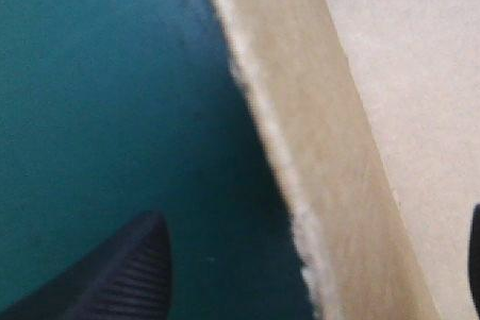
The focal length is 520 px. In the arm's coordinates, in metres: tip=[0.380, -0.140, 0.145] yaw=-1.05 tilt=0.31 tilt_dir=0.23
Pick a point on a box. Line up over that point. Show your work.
Box: at (444, 40)
Where the gripper would land: (323, 245)
Error right in the picture ≈ 0.050 m
Error up in the picture ≈ 0.049 m
Picture right, in the arm's axes = (cos(yaw), sin(yaw)) = (cos(-1.05), sin(-1.05)) = (0.498, -0.867)
Picture up, in the arm's axes = (-sin(yaw), cos(yaw)) = (0.867, 0.498)
Move = error right × picture right + error up × picture up = 0.050 × (0.498, -0.867) + 0.049 × (0.867, 0.498) = (0.067, -0.019) m
New position = tip + move = (0.380, -0.140) + (0.067, -0.019) = (0.447, -0.159) m
Distance to move = √(0.067² + (-0.019)²) = 0.070 m
Lined up before the move (within 0.02 m)? 0.070 ≥ 0.02, so no
